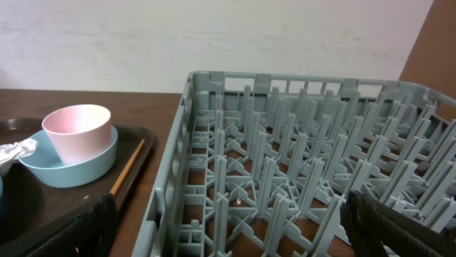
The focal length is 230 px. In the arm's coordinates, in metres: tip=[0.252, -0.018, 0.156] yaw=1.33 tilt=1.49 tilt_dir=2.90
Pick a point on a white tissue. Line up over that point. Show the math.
White tissue: pixel (13, 150)
Where the gripper would land: below the image
Error right in the image ≈ -0.260 m
Error up in the image ≈ 0.163 m
Image right, in the arm's axes = (cos(yaw), sin(yaw)) = (cos(1.33), sin(1.33)) = (0.238, 0.971)
Image up, in the arm's axes = (-sin(yaw), cos(yaw)) = (-0.971, 0.238)
Move = error right × image right + error up × image up = -0.260 × (0.238, 0.971) + 0.163 × (-0.971, 0.238) = (-0.220, -0.214) m
Target = tip + move = (0.252, -0.018) + (-0.220, -0.214) = (0.032, -0.232) m
Distance to move = √((-0.220)² + (-0.214)²) = 0.307 m
Already lined up (within 0.02 m)? 0.307 ≥ 0.02, so no
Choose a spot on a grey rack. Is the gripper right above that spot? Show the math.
Grey rack: pixel (355, 135)
Where the gripper would land: below the image
Error right in the image ≈ 0.202 m
Error up in the image ≈ 0.240 m
Image right, in the arm's axes = (cos(yaw), sin(yaw)) = (cos(1.33), sin(1.33)) = (0.238, 0.971)
Image up, in the arm's axes = (-sin(yaw), cos(yaw)) = (-0.971, 0.238)
Move = error right × image right + error up × image up = 0.202 × (0.238, 0.971) + 0.240 × (-0.971, 0.238) = (-0.185, 0.253) m
Target = tip + move = (0.252, -0.018) + (-0.185, 0.253) = (0.067, 0.235) m
Distance to move = √((-0.185)² + 0.253²) = 0.313 m
Lined up (within 0.02 m)? 0.313 ≥ 0.02, so no
